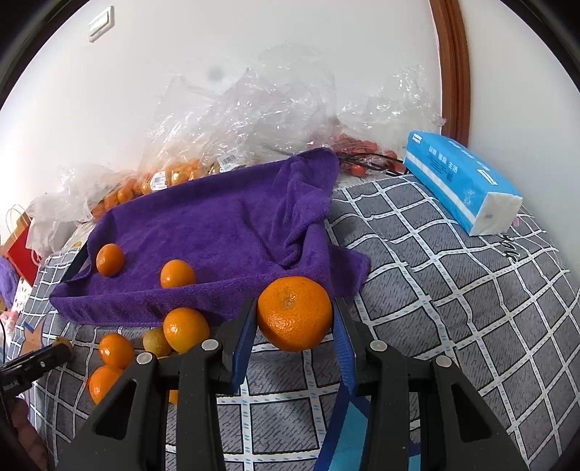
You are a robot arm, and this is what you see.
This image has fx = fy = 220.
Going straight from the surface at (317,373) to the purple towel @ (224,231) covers 6.9 inches.
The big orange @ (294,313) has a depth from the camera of 3.9 inches.
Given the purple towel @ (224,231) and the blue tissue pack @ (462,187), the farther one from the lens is the purple towel.
